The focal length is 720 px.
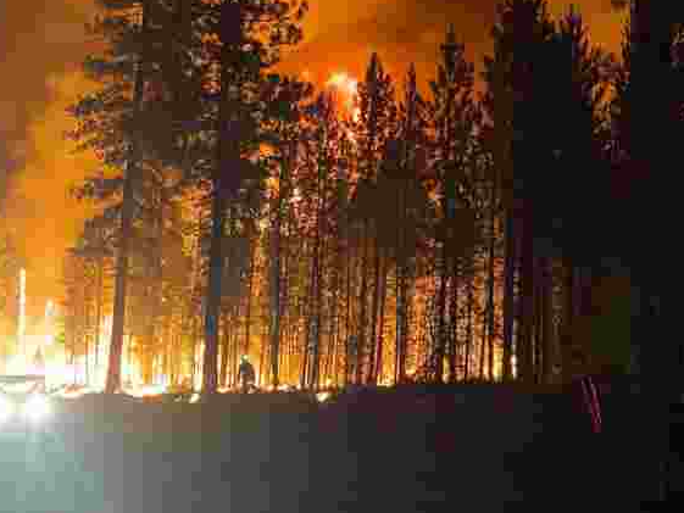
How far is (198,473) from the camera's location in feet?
43.7

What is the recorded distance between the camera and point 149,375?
6030 cm

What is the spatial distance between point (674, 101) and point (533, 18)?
20138 millimetres

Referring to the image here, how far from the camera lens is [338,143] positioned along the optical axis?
4352cm

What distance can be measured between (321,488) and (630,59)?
25.6 feet

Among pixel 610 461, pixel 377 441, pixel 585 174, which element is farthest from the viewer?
pixel 585 174

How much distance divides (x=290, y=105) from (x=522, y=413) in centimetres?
1537

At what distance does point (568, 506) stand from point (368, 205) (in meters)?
31.3

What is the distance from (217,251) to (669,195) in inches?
712

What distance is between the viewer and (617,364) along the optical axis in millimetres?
20505

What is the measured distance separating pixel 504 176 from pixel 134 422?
50.2 feet

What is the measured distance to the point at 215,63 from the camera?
2529 cm

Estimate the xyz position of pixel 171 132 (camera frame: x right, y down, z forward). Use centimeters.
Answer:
(-571, -428, 2564)

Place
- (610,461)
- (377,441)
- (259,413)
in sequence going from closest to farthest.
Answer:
(610,461) < (377,441) < (259,413)

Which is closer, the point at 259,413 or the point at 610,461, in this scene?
the point at 610,461

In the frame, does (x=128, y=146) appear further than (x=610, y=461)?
Yes

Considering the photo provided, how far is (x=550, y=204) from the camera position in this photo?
24644mm

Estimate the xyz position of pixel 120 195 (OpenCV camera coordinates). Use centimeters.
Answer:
(-859, -244, 3000)

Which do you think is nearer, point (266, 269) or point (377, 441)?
point (377, 441)

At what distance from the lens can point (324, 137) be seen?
43738 mm

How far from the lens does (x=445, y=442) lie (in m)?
12.7

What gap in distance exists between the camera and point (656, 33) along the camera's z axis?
8136 millimetres

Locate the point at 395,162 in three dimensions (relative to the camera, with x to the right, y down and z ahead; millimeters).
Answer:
(2882, -4958, 37618)
